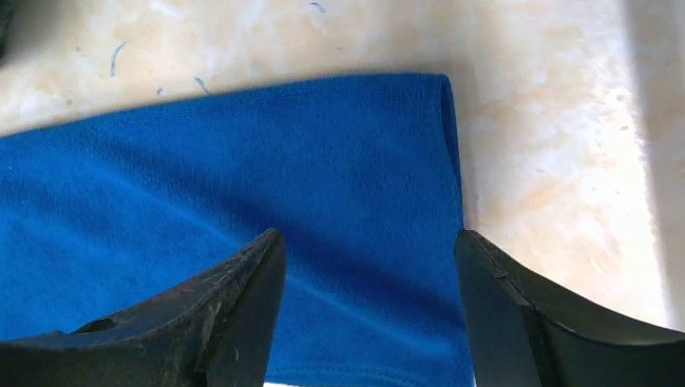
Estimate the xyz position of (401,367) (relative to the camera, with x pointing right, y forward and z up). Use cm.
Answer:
(2.9, 21.8, -8.3)

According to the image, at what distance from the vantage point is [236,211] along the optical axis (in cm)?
22.5

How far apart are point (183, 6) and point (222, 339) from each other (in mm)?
169

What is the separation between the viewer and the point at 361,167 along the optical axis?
199 millimetres

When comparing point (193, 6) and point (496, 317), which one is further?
point (193, 6)

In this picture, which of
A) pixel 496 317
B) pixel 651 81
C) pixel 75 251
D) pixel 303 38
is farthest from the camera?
pixel 75 251

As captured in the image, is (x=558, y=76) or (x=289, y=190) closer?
(x=558, y=76)

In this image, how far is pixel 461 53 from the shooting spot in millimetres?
173

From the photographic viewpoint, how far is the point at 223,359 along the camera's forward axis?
0.303ft

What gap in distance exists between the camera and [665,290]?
17.0cm

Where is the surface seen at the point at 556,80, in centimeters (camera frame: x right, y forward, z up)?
(8.1, 16.3, 4.2)

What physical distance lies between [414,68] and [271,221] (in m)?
0.098

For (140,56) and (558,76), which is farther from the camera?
(140,56)

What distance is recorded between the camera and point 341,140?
0.199 metres

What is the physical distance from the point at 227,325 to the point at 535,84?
0.452 ft

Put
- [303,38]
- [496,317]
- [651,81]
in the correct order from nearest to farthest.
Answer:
[496,317]
[651,81]
[303,38]

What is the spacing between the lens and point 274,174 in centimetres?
21.5

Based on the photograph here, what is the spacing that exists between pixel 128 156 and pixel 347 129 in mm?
118

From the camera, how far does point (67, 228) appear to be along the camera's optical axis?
26.3cm

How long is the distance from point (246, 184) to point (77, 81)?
104mm

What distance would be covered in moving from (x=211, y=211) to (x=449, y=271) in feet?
0.383

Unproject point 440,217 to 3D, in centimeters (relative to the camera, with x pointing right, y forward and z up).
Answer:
(4.2, 19.2, -1.0)

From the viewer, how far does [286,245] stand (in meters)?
0.220
